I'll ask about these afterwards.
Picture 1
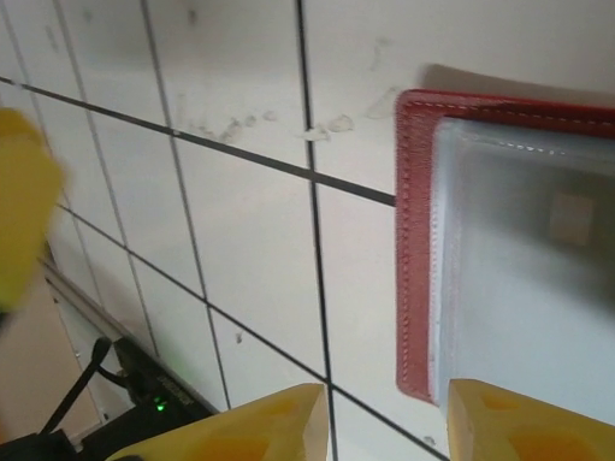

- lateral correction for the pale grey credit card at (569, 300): right
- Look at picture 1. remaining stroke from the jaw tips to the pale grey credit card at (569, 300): 24 mm
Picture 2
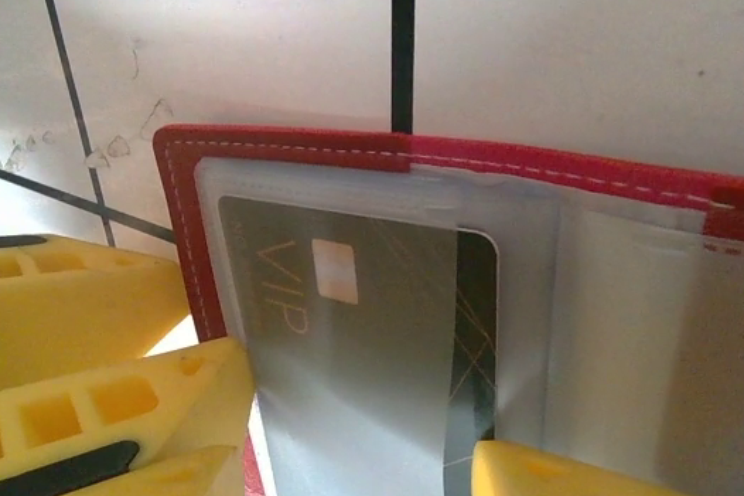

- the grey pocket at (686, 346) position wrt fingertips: right: 42 mm, up: 31 mm and back: 8 mm
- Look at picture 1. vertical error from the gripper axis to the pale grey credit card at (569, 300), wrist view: up: 9 mm
